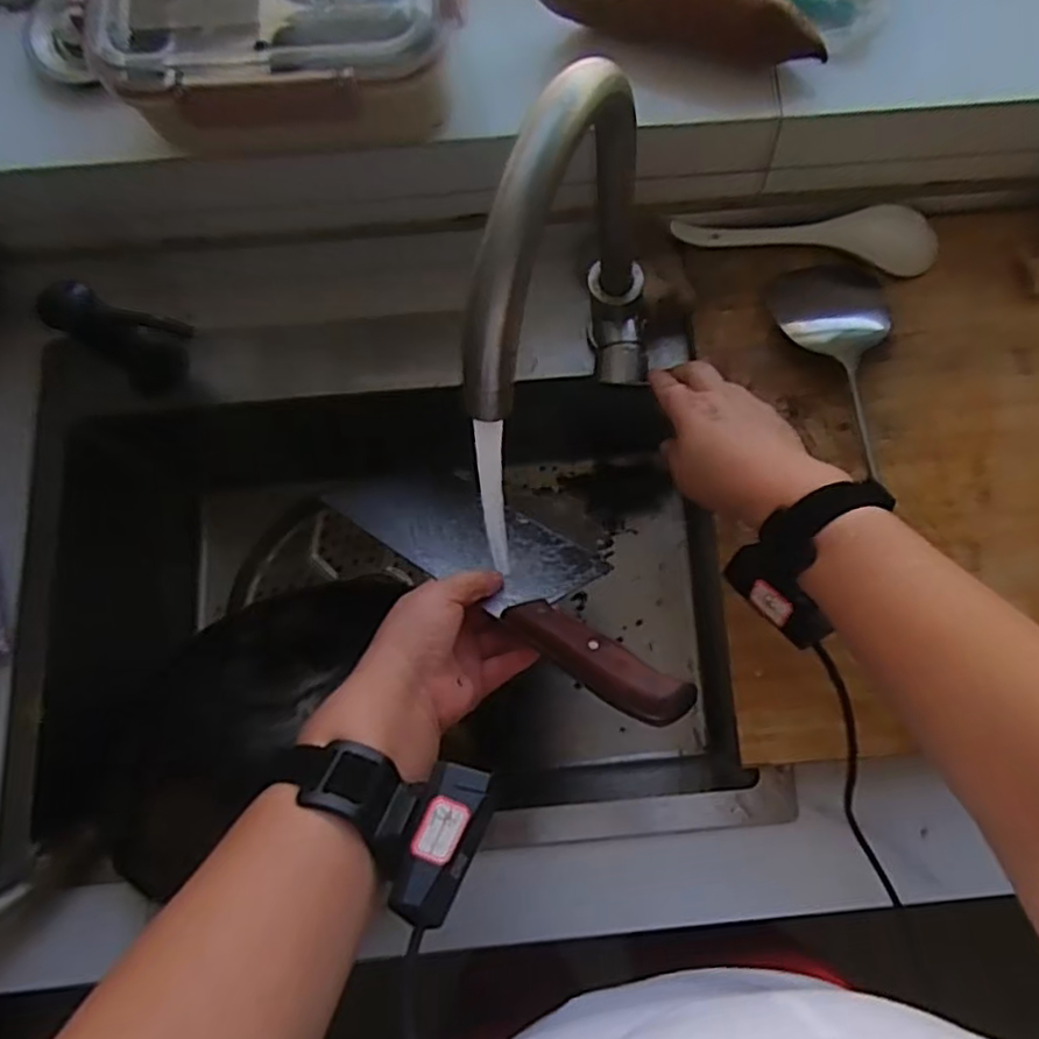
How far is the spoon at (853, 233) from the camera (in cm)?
62.0
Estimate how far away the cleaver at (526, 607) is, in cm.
52.4
